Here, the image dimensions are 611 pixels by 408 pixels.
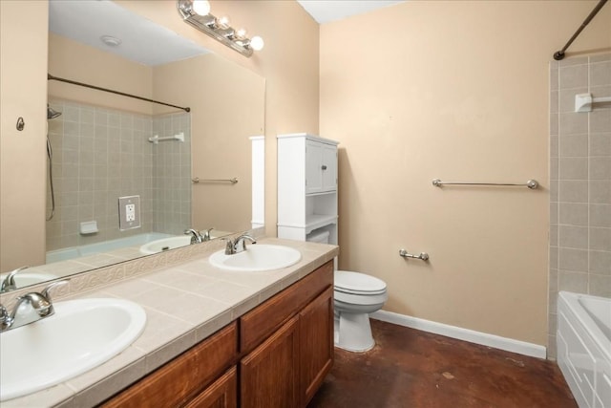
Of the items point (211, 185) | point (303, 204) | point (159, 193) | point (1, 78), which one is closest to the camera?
point (1, 78)

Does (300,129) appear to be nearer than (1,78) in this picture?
No

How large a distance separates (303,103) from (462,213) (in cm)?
149

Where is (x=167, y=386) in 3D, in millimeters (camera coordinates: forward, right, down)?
(733, -345, 455)

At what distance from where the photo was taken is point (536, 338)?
6.50ft

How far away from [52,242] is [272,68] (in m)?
1.63

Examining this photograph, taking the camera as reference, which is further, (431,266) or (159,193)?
(431,266)

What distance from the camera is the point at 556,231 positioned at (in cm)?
189

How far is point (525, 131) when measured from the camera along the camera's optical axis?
1.94 m

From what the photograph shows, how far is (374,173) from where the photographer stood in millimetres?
2447

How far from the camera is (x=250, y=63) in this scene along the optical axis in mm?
1903

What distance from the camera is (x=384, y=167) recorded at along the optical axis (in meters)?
2.40

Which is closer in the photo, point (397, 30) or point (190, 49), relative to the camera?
point (190, 49)

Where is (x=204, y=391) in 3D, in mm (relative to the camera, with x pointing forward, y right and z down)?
(845, -290, 538)

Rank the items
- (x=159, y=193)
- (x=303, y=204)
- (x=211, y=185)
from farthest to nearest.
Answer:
(x=303, y=204) → (x=211, y=185) → (x=159, y=193)

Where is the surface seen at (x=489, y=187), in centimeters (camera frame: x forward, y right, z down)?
(205, 129, -11)

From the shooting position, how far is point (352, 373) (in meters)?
1.83

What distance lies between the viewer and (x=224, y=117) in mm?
1765

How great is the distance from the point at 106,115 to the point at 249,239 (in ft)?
2.79

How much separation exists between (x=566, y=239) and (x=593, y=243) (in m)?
0.13

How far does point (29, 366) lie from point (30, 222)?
0.46 meters

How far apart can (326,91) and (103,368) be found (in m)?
2.48

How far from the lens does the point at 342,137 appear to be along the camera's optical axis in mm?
2568
